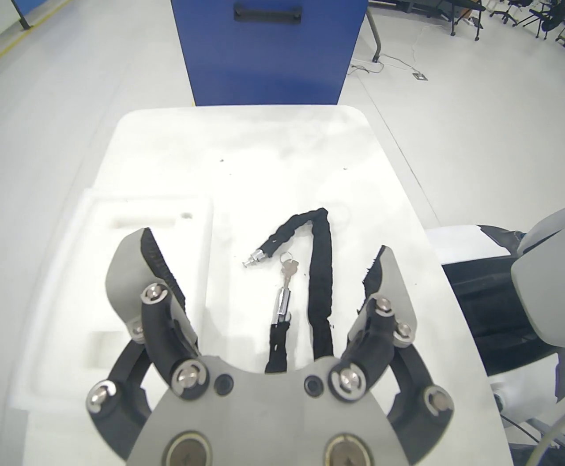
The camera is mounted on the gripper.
how far between the blue cabinet at <269, 47> and the key at <288, 266>

~0.500m

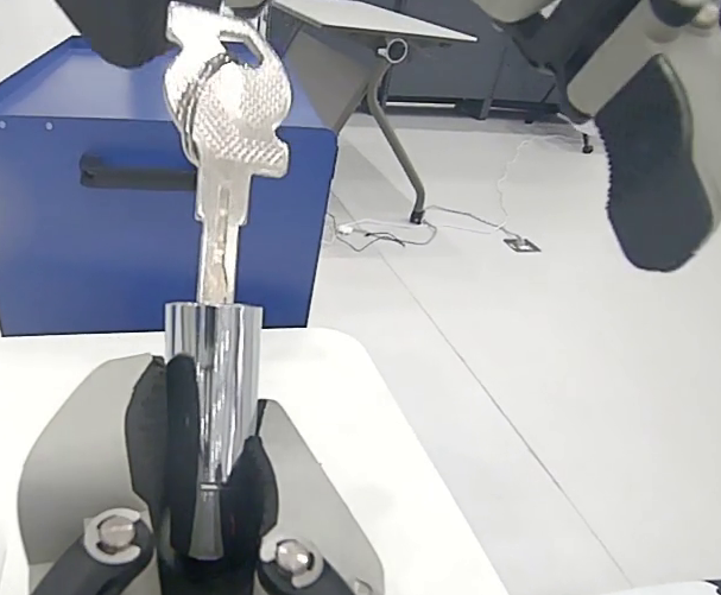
how far between the spot at <600, 217> and the spot at <7, 327>

~3.163m

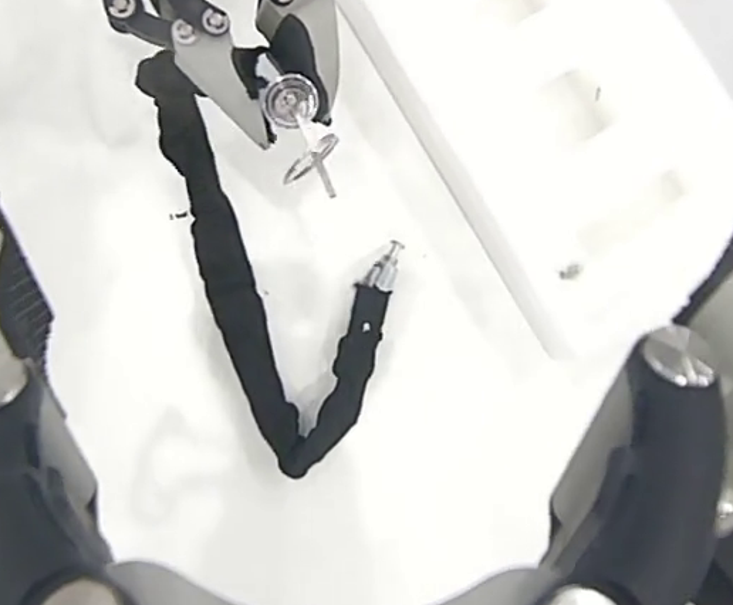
how far between the spot at <83, 2> and the spot at <289, 110>

~0.302m

